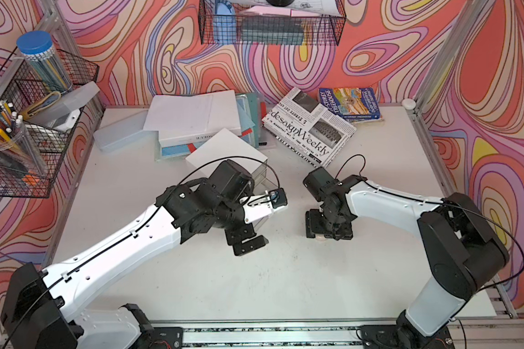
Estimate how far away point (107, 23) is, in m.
1.011
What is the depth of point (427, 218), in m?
0.494
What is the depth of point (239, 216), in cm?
64.6
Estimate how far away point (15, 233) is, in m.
0.823
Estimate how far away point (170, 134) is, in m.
1.071
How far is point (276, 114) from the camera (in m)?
1.092
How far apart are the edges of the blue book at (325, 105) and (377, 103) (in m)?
0.183
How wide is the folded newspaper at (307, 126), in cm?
23.6
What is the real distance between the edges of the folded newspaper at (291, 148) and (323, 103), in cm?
19.6
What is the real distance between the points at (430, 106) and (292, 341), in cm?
92.6
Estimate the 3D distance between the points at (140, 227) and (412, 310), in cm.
53.2
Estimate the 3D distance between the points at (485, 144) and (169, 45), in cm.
97.2
